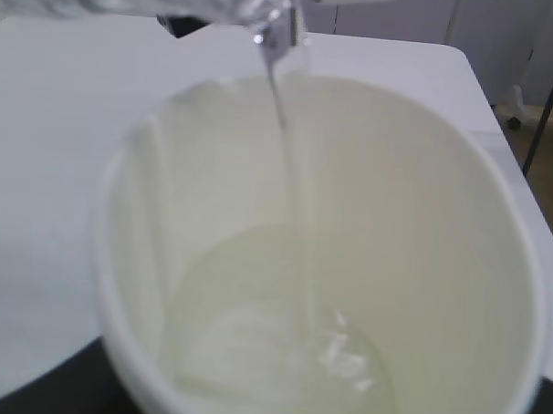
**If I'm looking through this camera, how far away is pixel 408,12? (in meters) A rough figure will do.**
1.46 m.

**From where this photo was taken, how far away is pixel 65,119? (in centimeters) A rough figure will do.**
38 cm.

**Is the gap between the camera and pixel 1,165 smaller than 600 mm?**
Yep.

